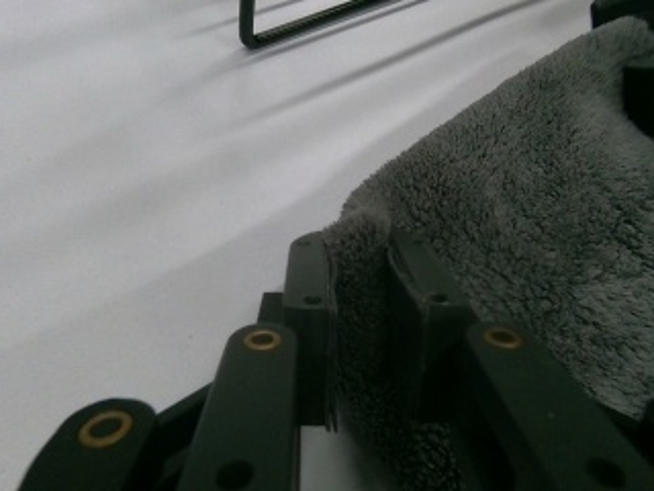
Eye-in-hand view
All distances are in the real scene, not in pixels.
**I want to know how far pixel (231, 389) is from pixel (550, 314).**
2.7 in

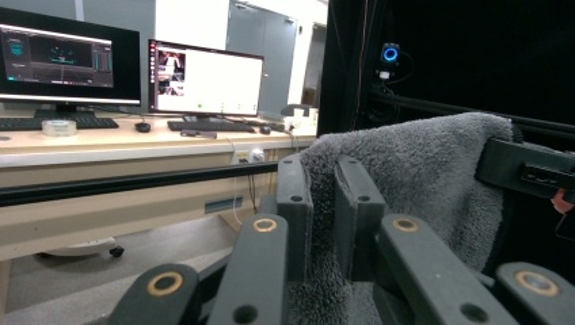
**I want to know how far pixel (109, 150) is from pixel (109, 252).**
32.5 in

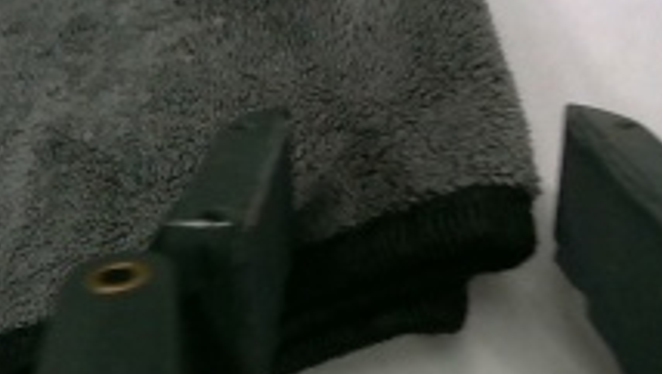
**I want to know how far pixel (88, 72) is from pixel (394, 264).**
3.3 in

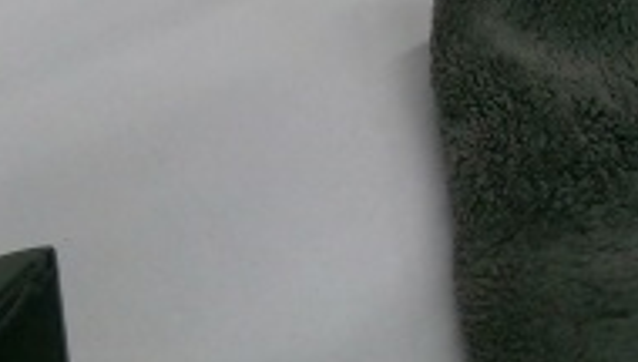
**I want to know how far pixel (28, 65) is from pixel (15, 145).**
1.1 in

